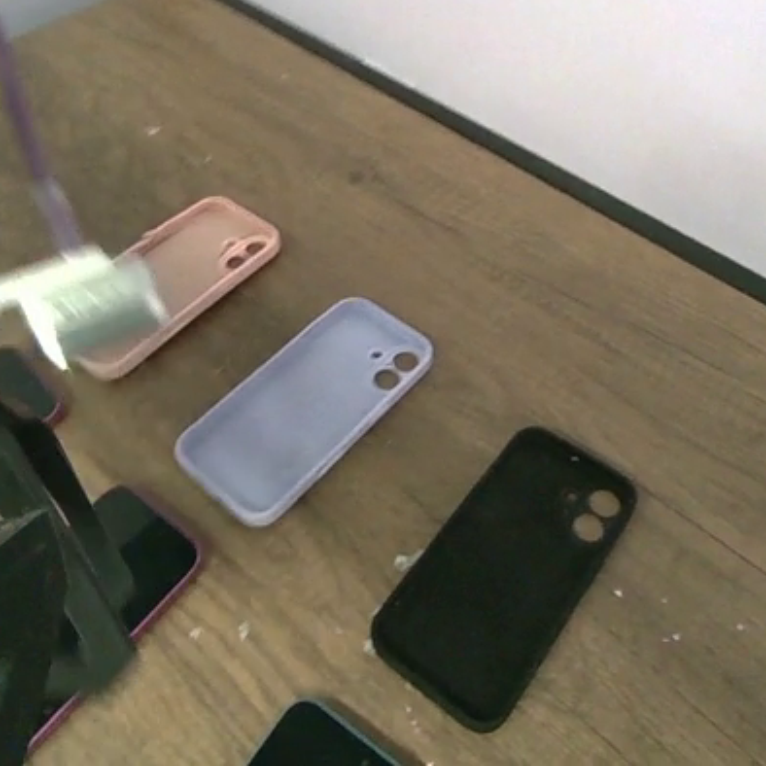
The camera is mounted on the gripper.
fingertips to the blue case at [284, 426] ... 0.358 m.
the black case at [469, 625] from gripper fingertips ... 0.302 m.
